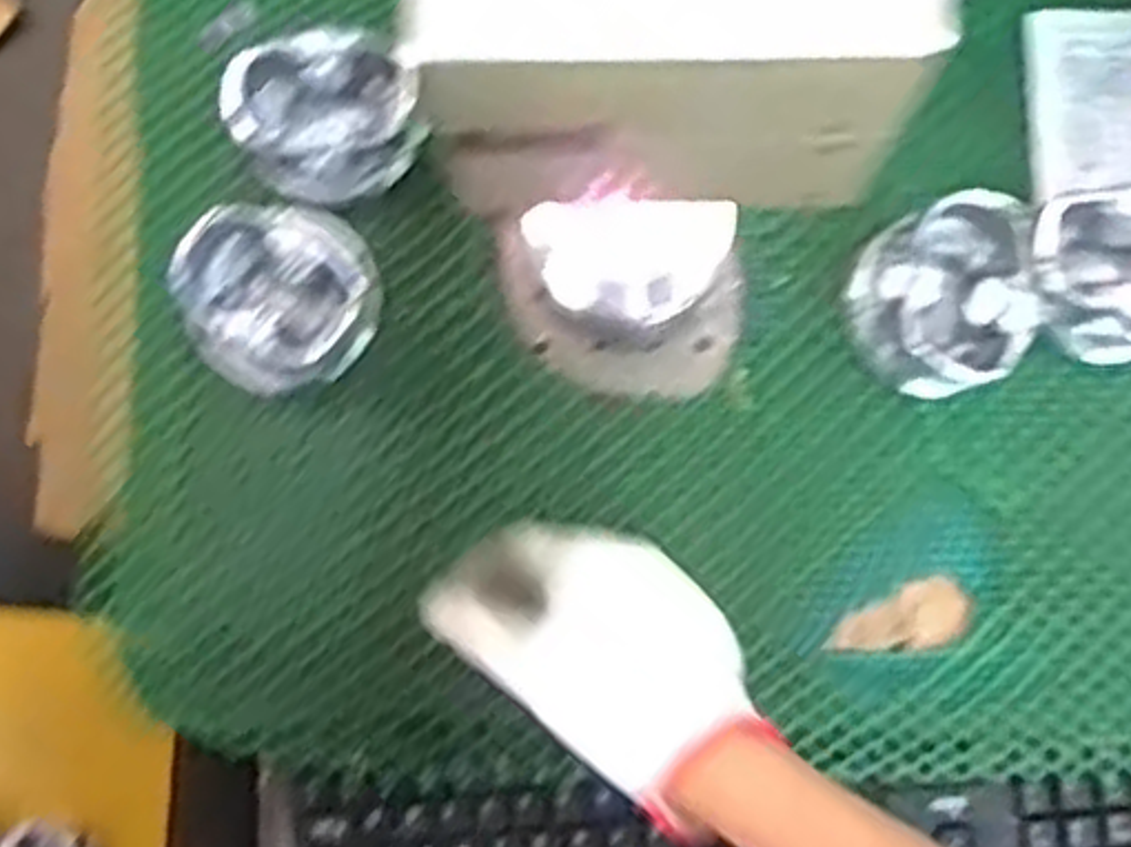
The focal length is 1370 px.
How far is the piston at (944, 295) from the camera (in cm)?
60.8
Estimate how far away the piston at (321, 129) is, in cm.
64.3
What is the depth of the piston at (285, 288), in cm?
63.1
